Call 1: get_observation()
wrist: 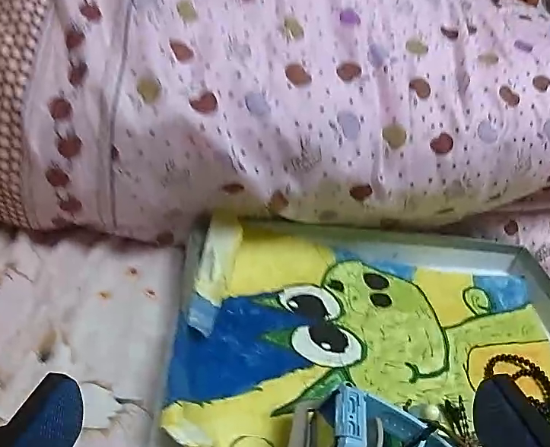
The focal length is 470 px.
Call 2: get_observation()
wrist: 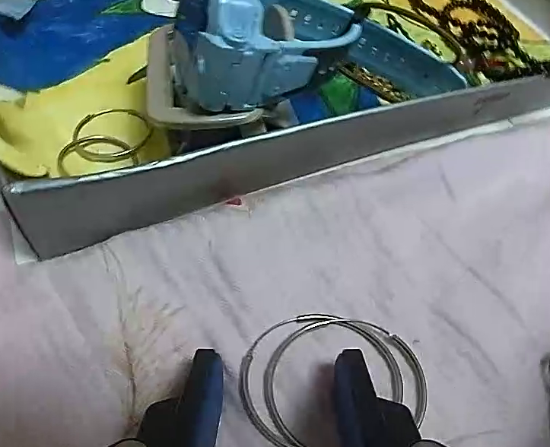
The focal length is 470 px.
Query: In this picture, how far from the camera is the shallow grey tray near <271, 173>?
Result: It's roughly 150mm from the lens.
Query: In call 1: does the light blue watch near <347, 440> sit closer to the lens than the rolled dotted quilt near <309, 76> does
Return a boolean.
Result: True
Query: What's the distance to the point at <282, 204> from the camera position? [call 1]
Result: Estimated at 356mm.
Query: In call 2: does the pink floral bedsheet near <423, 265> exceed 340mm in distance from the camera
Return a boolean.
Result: False
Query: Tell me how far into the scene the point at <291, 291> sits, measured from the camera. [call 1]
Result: Around 385mm.
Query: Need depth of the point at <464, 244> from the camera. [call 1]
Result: Roughly 446mm.
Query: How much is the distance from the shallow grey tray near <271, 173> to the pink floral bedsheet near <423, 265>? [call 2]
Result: 58mm
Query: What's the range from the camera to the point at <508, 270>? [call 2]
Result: Roughly 151mm from the viewpoint.
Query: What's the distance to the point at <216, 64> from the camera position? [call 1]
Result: 312mm.
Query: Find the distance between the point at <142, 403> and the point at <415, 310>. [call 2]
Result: ~84mm
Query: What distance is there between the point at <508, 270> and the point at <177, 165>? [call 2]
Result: That's roughly 117mm.
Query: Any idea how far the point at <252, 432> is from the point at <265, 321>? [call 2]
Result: The distance is about 32mm.
